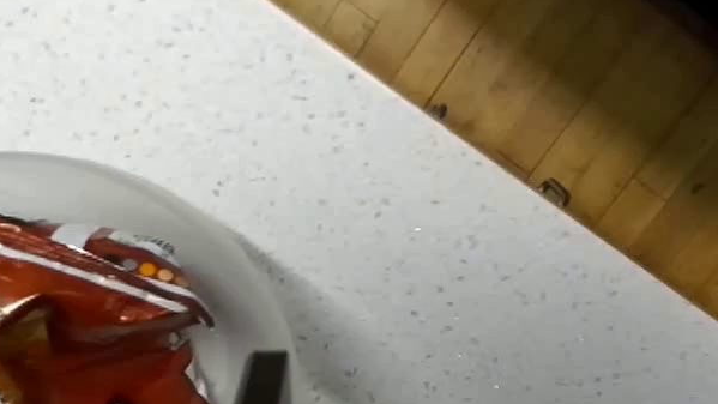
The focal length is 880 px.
Input: Checking: how far is the packet seen at column 66, row 341 from my camera right now?
Output: 31.3 centimeters.
Input: Estimate the camera's range to the surface at column 577, row 49.
Output: 115.0 centimeters.
Input: Am I right that the surface at column 451, row 229 is closer to the camera than the surface at column 604, row 77, or not? (Y/N)
Output: Y.
Input: Can you tell if the surface at column 1, row 243 is more than 60 centimeters away from the camera? (Y/N)
Output: N.
Input: which is nearer, the surface at column 230, row 185 or the surface at column 551, row 82
Output: The surface at column 230, row 185.
Input: What distance separates the surface at column 697, row 43 from the camera?
Output: 114.4 centimeters.
Input: The packet seen at column 66, row 341 is how far from the surface at column 230, row 185?
Output: 10.1 centimeters.
